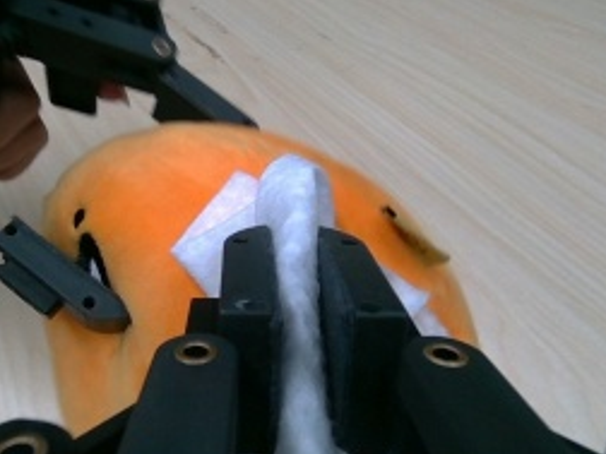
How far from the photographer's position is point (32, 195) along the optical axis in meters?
0.284

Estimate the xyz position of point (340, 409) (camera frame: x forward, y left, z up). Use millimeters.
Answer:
(76, -5, -26)

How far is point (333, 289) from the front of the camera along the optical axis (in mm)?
83

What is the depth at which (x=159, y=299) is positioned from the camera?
0.344ft

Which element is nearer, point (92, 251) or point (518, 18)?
point (92, 251)

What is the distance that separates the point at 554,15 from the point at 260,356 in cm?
44.6

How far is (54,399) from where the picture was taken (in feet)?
0.674

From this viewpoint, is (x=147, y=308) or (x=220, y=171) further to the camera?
(x=220, y=171)

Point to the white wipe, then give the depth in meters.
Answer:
(294, 200), 0.106 meters

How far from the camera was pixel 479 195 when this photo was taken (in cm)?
29.5

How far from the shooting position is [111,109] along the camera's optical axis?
0.342 m

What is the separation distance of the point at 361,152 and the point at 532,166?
94 millimetres

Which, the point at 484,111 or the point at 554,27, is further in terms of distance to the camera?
the point at 554,27

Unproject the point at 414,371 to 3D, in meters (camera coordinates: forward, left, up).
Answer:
(0.065, -0.013, -0.017)

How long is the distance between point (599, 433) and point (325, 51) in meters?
0.291

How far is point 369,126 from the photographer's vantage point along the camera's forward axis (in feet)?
1.096

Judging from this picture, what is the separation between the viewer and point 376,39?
1.324 ft

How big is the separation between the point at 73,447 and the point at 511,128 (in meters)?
0.330
